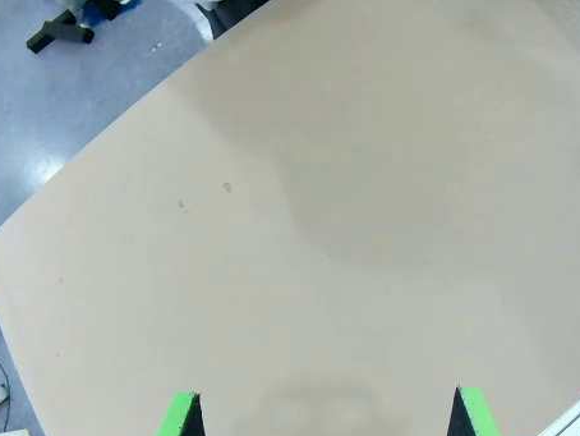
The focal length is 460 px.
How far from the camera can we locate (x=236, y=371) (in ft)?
1.49

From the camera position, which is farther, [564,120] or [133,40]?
[133,40]

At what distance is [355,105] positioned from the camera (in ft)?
1.64

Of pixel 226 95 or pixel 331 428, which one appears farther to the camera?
pixel 226 95

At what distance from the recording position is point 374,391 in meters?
0.42

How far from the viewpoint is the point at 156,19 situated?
1.74 meters

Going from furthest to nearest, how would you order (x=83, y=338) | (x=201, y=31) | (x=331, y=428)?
(x=201, y=31), (x=83, y=338), (x=331, y=428)

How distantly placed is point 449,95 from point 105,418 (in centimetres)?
53.6

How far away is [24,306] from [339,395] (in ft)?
1.39

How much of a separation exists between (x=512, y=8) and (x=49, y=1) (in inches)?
90.38

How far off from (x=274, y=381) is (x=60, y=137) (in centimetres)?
162.4

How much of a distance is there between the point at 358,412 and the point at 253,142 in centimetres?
31.0

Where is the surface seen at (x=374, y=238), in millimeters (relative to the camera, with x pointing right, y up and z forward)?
(85, -20, 457)

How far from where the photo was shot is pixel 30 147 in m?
1.73

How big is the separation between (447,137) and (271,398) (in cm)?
32.4

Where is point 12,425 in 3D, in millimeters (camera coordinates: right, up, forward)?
(-1065, -793, 1424)

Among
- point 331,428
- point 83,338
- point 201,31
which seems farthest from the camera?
point 201,31

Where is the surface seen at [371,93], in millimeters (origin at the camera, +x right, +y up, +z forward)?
(91, 138, 498)

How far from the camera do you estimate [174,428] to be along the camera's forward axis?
10.5cm

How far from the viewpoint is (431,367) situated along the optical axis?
1.344 feet

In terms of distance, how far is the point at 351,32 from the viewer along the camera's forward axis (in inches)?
20.69

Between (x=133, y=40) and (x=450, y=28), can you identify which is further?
(x=133, y=40)

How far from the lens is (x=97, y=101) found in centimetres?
168.9
